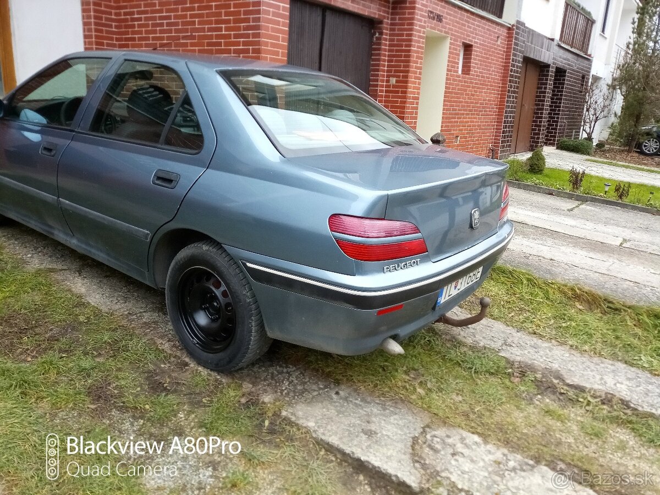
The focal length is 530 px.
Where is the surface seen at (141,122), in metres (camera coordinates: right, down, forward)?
(-1.08, -0.72, 3.07)

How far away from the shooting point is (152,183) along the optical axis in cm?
284

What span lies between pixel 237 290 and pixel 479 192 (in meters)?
1.34

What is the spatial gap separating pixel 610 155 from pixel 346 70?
11.1 metres

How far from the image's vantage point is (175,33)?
20.2ft

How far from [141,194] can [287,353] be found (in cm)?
121

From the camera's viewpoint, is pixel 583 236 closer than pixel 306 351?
No

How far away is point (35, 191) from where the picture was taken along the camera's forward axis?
373 centimetres

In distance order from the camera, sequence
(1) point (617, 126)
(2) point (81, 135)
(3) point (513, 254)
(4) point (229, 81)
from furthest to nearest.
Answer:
(1) point (617, 126)
(3) point (513, 254)
(2) point (81, 135)
(4) point (229, 81)

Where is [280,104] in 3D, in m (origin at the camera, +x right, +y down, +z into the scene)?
(-0.27, -0.78, 2.90)

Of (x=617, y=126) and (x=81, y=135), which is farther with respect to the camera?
(x=617, y=126)

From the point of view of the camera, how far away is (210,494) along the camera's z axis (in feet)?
6.75

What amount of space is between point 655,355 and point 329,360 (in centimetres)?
207

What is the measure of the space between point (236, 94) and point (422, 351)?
1.81 meters

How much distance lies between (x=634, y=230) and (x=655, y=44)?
40.5 ft

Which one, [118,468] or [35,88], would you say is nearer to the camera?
[118,468]

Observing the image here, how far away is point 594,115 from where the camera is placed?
56.9 ft

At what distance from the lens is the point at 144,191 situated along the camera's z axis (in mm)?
2871

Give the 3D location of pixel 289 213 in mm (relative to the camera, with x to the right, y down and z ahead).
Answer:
(-175, -146, 2309)

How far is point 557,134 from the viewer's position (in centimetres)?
1594

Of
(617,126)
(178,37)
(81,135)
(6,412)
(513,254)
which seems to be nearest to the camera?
(6,412)

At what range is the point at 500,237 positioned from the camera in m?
3.09

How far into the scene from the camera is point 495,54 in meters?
10.7
